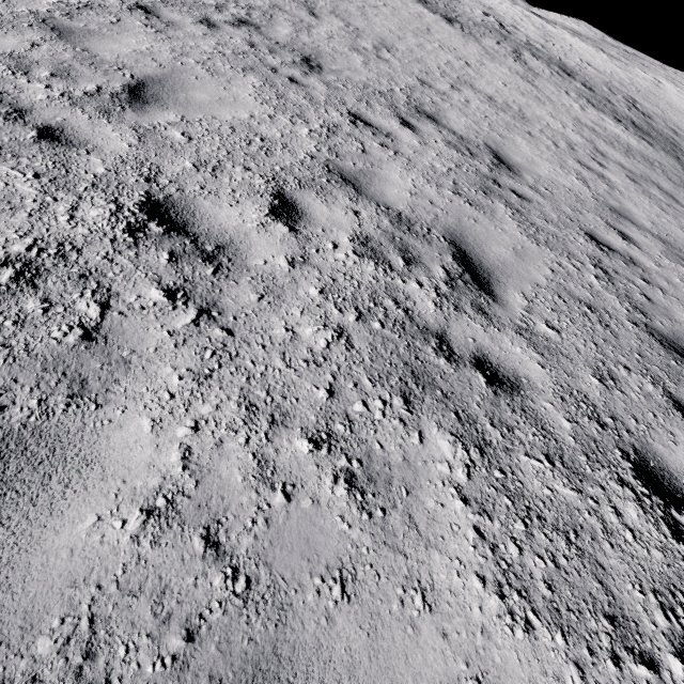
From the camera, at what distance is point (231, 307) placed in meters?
2.26

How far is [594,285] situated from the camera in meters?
4.09

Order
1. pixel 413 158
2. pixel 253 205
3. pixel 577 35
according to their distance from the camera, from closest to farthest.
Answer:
pixel 253 205 < pixel 413 158 < pixel 577 35

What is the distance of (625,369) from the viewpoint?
3146mm

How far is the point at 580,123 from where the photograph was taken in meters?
10.5

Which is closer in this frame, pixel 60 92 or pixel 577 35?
pixel 60 92

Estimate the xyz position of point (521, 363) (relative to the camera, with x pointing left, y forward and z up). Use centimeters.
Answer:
(-145, 277, -18)

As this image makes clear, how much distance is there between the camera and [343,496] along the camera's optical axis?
1685 mm

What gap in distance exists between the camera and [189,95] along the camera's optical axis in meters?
4.15

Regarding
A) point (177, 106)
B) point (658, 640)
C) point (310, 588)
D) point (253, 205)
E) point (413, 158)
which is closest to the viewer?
point (310, 588)

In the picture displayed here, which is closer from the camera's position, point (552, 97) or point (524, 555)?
point (524, 555)

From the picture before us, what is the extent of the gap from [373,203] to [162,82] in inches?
119

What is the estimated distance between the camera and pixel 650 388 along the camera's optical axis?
3068 mm

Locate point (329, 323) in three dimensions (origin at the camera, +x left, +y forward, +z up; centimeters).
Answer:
(9, 243, 13)

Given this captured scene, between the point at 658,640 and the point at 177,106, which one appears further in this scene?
the point at 177,106

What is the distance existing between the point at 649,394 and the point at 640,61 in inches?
1543

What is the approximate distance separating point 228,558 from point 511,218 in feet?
16.4

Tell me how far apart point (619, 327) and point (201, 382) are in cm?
411

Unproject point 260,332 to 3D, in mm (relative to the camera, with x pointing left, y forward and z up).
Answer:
(523, 2189, 58)

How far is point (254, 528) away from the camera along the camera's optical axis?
1485 millimetres

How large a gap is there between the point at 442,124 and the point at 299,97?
3.04 metres

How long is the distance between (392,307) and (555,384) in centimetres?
143

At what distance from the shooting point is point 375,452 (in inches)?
74.3
